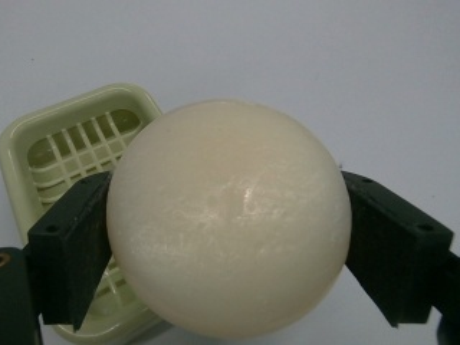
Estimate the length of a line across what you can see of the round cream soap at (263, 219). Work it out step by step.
True size ≈ 6.0 cm
Edges: (107, 219), (350, 219)
Apparent size = 350 − 107 = 243 px
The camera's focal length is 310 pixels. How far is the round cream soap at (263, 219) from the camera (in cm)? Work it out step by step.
Depth = focal length × true size ÷ apparent size = 310 × 6.0 ÷ 243 = 7.7 cm
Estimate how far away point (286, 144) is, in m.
0.078
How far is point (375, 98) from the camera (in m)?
0.225
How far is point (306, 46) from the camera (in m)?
0.251
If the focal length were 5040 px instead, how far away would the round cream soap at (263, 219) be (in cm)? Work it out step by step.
Depth = focal length × true size ÷ apparent size = 5040 × 6.0 ÷ 243 = 124.4 cm
